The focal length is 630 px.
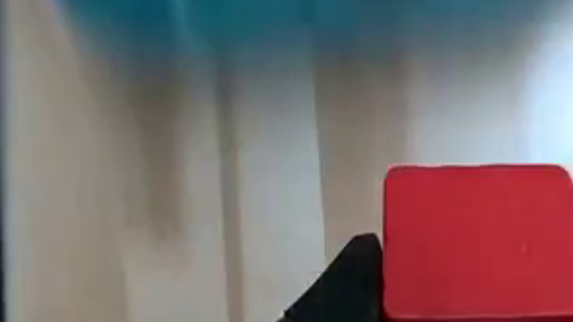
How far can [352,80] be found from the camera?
27.6cm

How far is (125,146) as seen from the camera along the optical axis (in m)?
0.293

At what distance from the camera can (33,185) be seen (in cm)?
30.0

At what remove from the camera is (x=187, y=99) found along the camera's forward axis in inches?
11.41

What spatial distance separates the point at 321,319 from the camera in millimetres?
74

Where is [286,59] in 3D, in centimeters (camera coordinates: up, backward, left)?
(4.5, -28.4, -0.1)

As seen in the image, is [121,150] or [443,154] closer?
[443,154]

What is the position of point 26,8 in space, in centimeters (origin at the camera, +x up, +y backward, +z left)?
(7.0, -31.0, 11.7)

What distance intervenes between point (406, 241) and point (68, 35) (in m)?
0.258

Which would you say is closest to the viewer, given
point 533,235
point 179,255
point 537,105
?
point 533,235

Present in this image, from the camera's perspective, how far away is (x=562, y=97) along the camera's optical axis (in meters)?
0.257

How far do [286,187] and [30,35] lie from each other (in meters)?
0.137

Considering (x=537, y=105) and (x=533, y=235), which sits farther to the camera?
(x=537, y=105)

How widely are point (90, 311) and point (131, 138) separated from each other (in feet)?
0.251

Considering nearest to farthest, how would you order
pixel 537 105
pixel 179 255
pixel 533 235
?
pixel 533 235, pixel 537 105, pixel 179 255

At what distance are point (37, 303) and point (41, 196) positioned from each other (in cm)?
4.6

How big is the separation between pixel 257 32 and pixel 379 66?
5.7 cm

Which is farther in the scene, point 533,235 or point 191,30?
point 191,30

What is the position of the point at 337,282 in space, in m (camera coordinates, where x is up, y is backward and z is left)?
(-0.016, -0.085, -0.007)

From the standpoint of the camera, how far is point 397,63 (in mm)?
273

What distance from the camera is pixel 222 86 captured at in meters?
0.288

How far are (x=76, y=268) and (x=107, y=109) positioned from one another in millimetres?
71

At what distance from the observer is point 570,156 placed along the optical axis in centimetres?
25.4
